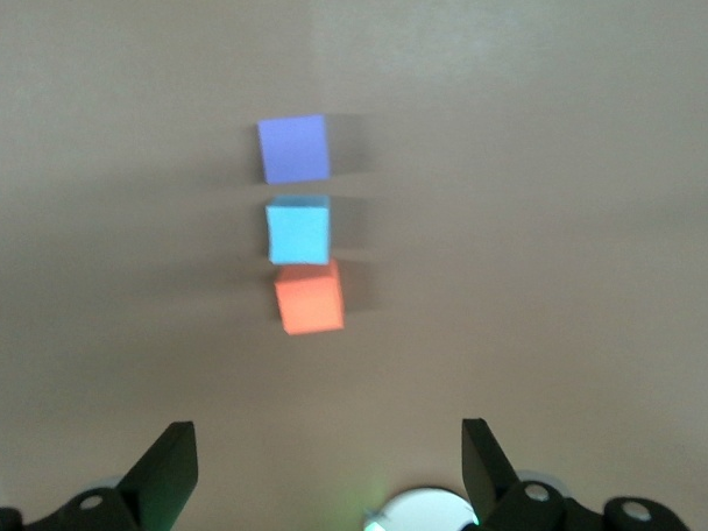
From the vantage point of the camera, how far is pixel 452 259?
20.95 inches

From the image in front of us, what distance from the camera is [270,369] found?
583 millimetres

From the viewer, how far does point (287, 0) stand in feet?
1.427

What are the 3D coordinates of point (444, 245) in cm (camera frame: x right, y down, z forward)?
(10.6, -2.4, 52.6)

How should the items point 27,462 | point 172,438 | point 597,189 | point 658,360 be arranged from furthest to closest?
point 27,462
point 658,360
point 597,189
point 172,438

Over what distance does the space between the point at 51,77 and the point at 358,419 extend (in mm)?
532

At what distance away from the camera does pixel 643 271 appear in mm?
541

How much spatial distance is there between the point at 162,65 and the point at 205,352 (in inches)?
13.14

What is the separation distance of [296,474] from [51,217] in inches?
18.09

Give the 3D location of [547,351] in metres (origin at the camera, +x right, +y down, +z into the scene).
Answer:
(0.251, 0.111, 0.578)

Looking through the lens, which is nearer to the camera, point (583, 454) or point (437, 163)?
point (437, 163)

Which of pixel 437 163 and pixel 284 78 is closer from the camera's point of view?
pixel 284 78

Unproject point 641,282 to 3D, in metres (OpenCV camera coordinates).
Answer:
(0.353, 0.021, 0.546)

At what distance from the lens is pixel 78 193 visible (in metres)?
0.498

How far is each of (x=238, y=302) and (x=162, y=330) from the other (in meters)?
0.104

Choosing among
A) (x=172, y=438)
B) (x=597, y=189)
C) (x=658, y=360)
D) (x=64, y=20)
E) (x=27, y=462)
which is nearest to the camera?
(x=172, y=438)

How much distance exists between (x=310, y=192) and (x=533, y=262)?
27.6cm

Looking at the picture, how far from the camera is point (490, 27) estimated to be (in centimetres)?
44.5

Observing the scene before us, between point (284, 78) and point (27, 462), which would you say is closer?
point (284, 78)

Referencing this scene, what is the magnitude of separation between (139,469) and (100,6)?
47.8 centimetres

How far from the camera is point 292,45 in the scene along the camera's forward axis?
0.449m

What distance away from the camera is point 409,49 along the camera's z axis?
45.2 centimetres

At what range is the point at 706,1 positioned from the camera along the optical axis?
439 mm
